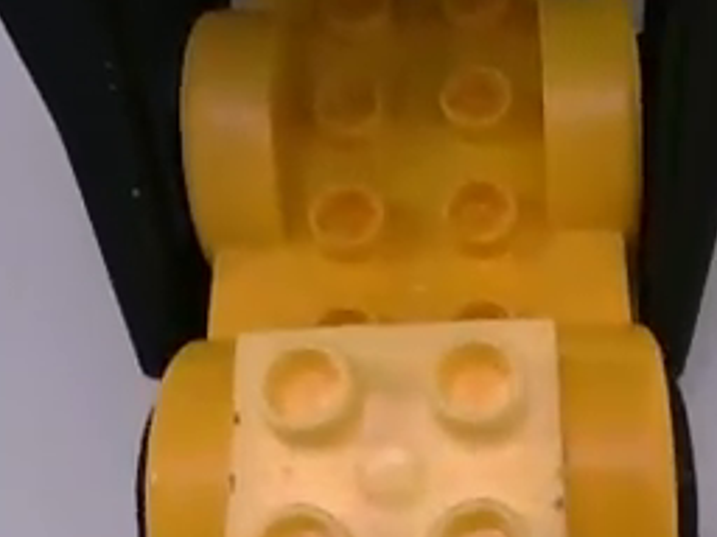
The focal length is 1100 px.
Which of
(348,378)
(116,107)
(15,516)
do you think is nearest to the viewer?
(348,378)

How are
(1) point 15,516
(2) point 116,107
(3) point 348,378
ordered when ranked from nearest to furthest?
(3) point 348,378 → (2) point 116,107 → (1) point 15,516

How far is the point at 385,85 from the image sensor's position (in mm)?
142

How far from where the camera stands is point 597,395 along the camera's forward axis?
11.0 cm

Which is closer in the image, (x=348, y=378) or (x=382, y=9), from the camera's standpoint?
(x=348, y=378)

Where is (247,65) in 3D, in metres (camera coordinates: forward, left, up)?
(0.134, 0.013, 0.024)

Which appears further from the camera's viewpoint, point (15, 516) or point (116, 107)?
point (15, 516)

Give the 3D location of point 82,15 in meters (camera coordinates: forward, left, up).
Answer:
(0.121, 0.029, 0.027)

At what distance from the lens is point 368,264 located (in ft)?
0.44

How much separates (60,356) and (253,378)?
0.208 feet

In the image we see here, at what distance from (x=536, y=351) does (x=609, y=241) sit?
0.03 m

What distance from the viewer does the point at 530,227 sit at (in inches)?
5.22

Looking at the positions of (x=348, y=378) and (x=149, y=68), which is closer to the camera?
(x=348, y=378)

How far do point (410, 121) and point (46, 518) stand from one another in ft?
0.24

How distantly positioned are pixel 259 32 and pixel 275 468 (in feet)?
0.19

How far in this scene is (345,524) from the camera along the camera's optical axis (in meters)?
0.10

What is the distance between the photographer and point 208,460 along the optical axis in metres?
0.11

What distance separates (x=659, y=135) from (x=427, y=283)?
3.2cm

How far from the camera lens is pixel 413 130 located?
0.14m

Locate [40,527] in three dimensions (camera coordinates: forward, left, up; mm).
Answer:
(148, 43, -35)

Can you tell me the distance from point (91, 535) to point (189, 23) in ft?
0.23

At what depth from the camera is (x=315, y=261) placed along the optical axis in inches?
5.31

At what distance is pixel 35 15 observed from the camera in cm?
12.2
